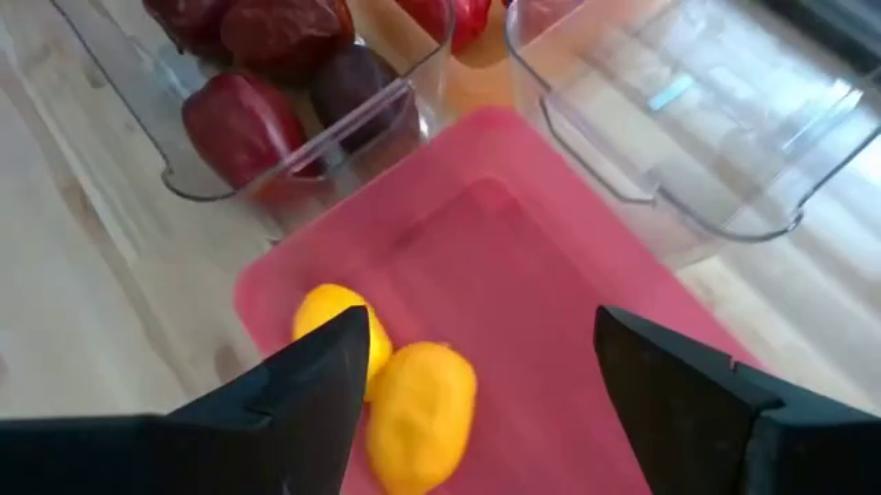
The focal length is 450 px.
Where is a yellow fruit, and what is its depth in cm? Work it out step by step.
Pixel: (427, 385)
Endpoints: (370, 410), (469, 430)
Size in pixels = √((469 − 370)² + (430 − 410)²) = 101 px
Real size ≈ 5.2 cm
Distance = focal length × real size ÷ size in pixels = 450 × 5.2 ÷ 101 = 23.2 cm
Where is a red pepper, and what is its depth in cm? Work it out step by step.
Pixel: (242, 125)
Endpoints: (201, 154), (281, 93)
Size in pixels = √((281 − 201)² + (154 − 93)²) = 101 px
Real size ≈ 6.1 cm
Distance = focal length × real size ÷ size in pixels = 450 × 6.1 ÷ 101 = 27.2 cm
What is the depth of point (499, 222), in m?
0.302
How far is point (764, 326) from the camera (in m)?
0.277
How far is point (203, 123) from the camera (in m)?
0.264
